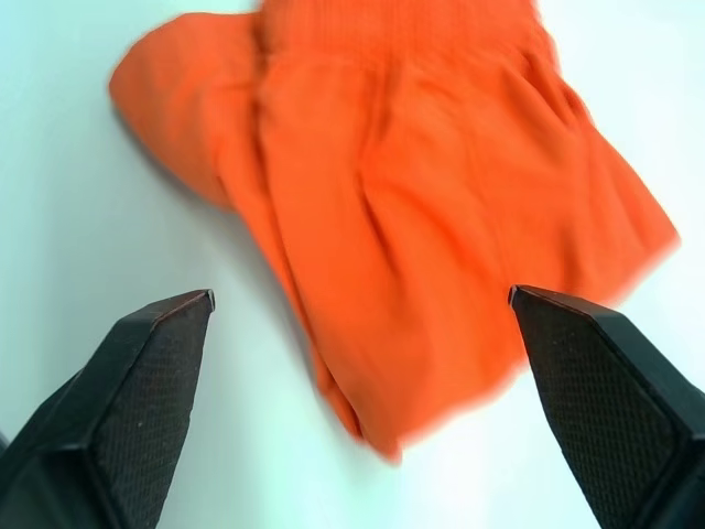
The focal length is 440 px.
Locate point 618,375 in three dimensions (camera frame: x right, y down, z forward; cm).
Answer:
(4.2, 1.7, 6.6)

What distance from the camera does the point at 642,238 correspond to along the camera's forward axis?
0.240 meters

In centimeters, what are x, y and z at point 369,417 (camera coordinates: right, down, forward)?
(0.9, 5.7, 16.2)

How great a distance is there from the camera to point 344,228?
0.177 m

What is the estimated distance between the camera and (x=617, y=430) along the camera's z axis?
0.067 meters

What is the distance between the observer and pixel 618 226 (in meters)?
0.219

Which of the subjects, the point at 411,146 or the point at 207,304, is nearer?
the point at 207,304

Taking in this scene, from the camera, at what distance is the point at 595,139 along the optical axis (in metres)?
0.234

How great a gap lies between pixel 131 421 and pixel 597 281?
0.210 meters

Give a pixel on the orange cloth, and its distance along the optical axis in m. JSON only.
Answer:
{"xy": [409, 198], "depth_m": 0.186}

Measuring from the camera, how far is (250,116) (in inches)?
7.15

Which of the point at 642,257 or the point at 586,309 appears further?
the point at 642,257

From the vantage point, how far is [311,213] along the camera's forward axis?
0.174 meters

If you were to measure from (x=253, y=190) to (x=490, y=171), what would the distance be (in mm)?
112

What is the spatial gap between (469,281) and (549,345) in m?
0.099

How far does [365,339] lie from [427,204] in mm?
65

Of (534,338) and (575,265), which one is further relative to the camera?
(575,265)

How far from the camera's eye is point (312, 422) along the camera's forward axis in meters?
0.190
